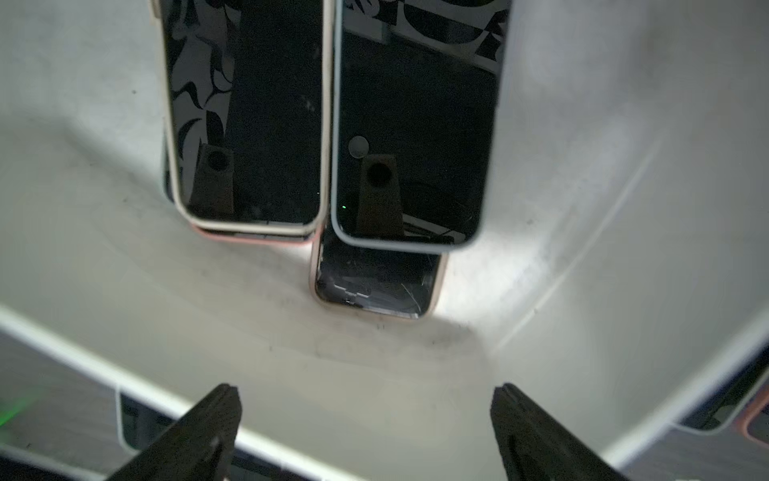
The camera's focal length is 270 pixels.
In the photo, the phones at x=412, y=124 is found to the right of the gripper.
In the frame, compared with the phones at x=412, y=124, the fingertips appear lower.
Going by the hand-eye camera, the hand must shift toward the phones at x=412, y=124 up.
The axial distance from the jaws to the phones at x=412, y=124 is 0.072 metres.
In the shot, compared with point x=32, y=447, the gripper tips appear higher.
